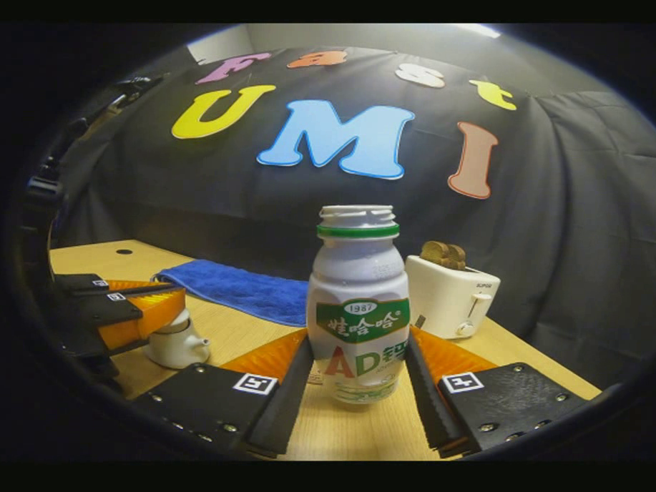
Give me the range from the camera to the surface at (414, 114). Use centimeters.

Roughly 42.5 cm.

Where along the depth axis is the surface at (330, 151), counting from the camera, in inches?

Roughly 18.4 in.

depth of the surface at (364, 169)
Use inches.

Roughly 18.6 in.

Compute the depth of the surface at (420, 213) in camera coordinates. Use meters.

Roughly 0.490 m.

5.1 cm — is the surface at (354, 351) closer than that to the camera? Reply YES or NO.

NO.

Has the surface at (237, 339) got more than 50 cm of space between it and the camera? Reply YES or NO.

NO.

